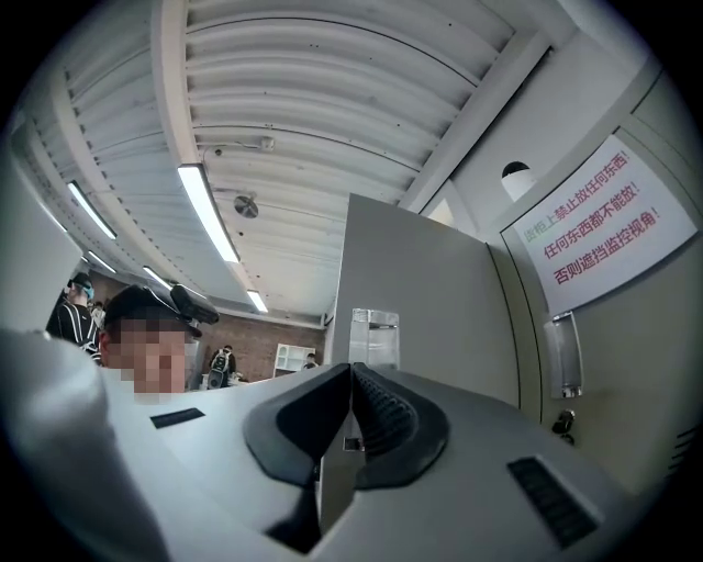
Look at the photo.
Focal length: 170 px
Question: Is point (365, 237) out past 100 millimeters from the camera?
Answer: yes

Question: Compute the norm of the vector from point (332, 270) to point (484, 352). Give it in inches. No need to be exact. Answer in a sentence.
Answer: A straight line from point (332, 270) to point (484, 352) would be 95 inches long.

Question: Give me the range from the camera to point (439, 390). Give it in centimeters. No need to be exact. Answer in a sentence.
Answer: Point (439, 390) lies at roughly 7 centimeters from the camera.

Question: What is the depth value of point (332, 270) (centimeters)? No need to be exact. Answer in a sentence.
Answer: The estimated depth of point (332, 270) from the camera is 251 centimeters.

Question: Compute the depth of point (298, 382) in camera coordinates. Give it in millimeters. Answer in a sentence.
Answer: The z-distance from the camera to point (298, 382) is 78 millimeters.

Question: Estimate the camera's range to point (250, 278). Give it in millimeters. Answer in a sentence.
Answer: The depth of point (250, 278) is 2851 millimeters.

